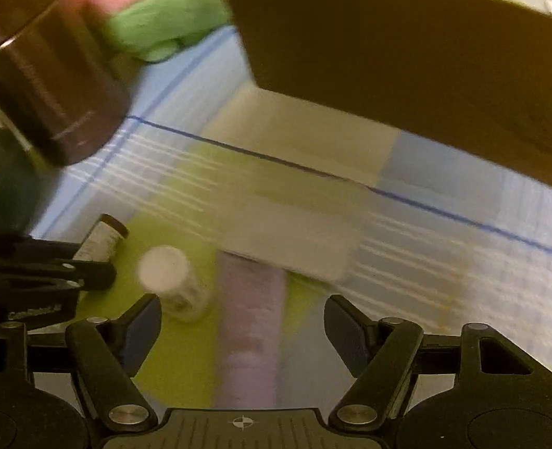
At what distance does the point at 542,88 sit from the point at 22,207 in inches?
14.75

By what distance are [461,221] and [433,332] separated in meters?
0.072

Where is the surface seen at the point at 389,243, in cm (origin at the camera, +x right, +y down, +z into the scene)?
(6.7, 1.1, 22.3)

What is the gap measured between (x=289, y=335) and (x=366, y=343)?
11.3 centimetres

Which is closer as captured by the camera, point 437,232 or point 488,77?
point 488,77

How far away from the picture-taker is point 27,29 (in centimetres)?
21.7

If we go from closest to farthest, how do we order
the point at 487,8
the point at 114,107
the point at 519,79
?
the point at 487,8
the point at 519,79
the point at 114,107

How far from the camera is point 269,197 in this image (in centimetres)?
26.0

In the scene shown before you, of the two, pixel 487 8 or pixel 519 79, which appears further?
pixel 519 79

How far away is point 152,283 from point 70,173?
200 mm

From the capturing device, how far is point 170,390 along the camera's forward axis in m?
0.198

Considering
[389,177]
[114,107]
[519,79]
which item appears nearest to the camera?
[519,79]

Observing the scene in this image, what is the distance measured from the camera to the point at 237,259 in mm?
228

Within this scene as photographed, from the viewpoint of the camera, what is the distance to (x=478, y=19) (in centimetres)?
15.8

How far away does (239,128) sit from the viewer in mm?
300

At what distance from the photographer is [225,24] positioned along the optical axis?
38.9 centimetres

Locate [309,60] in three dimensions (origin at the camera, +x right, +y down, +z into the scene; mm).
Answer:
(25, -116, 259)

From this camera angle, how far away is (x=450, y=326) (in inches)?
7.47

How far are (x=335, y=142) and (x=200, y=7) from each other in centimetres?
20.4

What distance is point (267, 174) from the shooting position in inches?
10.63

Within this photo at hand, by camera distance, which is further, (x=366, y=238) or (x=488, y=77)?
(x=366, y=238)

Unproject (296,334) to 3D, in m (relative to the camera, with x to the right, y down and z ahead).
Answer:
(0.011, 0.059, 0.206)

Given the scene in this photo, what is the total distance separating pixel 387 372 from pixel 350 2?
0.660 feet
